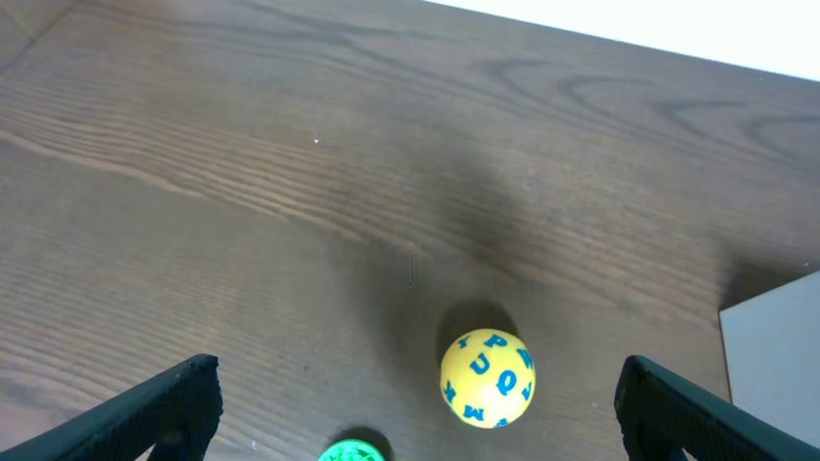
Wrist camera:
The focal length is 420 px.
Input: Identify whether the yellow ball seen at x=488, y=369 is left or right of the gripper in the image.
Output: right
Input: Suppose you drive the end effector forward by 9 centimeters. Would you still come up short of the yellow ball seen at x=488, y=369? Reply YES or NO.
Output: YES
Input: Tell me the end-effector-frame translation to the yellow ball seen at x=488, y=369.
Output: right: 4.9 centimeters, down: 12.2 centimeters, forward: 12.8 centimeters
